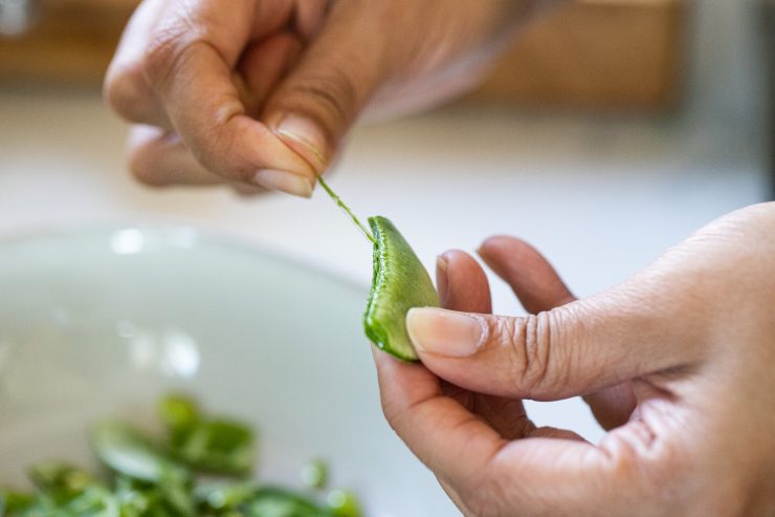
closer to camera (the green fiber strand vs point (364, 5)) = green fiber strand
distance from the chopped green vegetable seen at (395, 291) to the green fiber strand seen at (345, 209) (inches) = 1.6
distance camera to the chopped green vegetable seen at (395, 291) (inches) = 13.9
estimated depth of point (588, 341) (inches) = 13.7
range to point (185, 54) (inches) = 17.0
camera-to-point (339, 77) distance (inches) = 18.1
